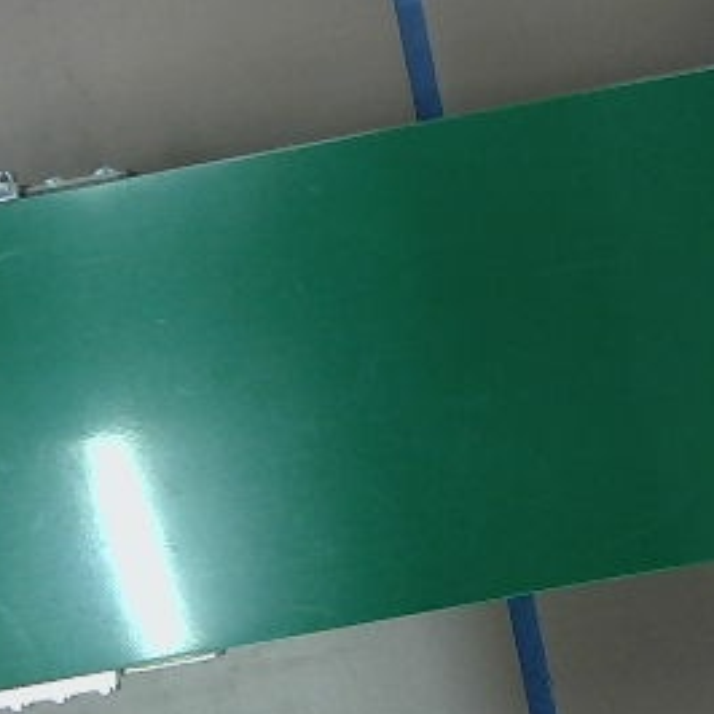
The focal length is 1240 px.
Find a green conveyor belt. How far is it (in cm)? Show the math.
Position in the image: (573, 358)
Edge pixels: (492, 111), (576, 581)
Size in pixels = √((576 − 492)² + (581 − 111)²) = 477 px
Actual size ≈ 14.8 cm
Distance = focal length × actual size ÷ size in pixels = 1240 × 14.8 ÷ 477 = 38.5 cm
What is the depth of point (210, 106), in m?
0.447
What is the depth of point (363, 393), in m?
0.386
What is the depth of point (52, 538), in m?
0.391
